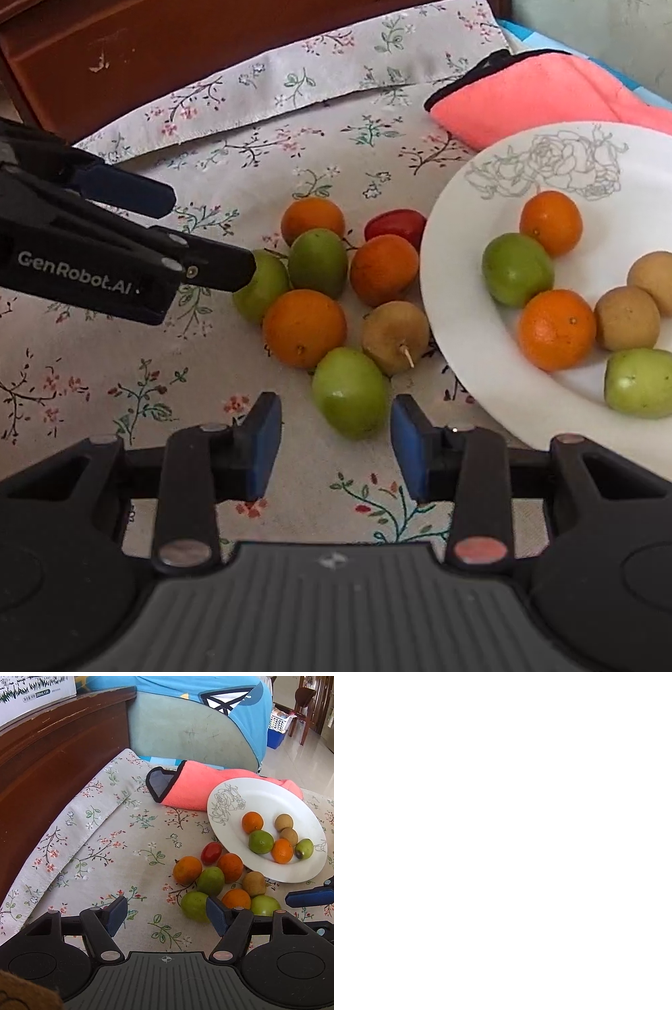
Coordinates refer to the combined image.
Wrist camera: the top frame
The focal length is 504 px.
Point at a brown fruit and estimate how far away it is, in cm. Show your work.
Position in the image: (396, 338)
Edge pixels: (371, 358), (423, 311)
Apparent size = √((423 - 371)² + (358 - 311)²) = 70 px
Physical size ≈ 2.8 cm
Distance = focal length × physical size / apparent size = 504 × 2.8 / 70 = 20.2 cm
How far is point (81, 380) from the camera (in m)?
0.23
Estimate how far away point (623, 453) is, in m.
0.15
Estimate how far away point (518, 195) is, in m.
0.24
